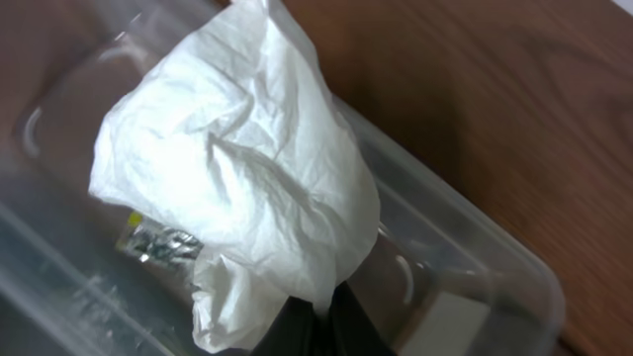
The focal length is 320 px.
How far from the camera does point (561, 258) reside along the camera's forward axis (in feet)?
0.79

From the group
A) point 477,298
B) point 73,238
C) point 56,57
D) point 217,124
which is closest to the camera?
point 217,124

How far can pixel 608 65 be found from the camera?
28.5 centimetres

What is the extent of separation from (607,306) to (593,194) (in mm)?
84

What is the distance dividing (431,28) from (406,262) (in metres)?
0.20

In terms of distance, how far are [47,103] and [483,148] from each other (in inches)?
12.80

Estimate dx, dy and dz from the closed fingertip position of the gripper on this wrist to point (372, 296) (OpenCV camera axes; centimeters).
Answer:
(3.7, 4.6, 12.3)

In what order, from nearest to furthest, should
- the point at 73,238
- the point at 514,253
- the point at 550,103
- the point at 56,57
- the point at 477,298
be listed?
the point at 514,253
the point at 477,298
the point at 73,238
the point at 56,57
the point at 550,103

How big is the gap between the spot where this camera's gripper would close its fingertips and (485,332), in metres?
0.10

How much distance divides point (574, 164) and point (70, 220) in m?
0.38

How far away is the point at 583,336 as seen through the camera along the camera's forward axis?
8.95 inches

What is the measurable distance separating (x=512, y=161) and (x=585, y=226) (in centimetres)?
7.4

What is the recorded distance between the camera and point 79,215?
0.21 m

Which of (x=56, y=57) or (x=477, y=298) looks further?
(x=56, y=57)

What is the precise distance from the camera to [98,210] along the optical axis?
0.21 metres

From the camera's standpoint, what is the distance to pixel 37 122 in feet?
0.72

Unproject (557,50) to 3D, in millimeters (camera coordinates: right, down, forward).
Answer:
(212, -114, 284)

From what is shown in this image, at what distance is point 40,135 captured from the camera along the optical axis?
219 millimetres

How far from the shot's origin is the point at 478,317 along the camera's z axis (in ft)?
0.52

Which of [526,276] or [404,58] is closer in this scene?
[526,276]

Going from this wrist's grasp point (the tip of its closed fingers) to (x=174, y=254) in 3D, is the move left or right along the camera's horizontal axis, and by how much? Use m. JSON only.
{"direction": "left", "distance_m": 0.094}

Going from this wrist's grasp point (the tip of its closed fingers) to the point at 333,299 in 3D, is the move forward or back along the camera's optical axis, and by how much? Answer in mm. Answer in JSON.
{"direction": "back", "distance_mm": 18}

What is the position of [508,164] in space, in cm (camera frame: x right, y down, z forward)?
(15.0, -1.1, 25.4)

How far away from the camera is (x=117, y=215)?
212 mm

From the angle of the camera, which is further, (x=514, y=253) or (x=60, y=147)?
(x=60, y=147)

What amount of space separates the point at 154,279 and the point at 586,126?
35.5cm

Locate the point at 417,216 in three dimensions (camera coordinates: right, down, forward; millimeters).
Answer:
(52, 20, 172)
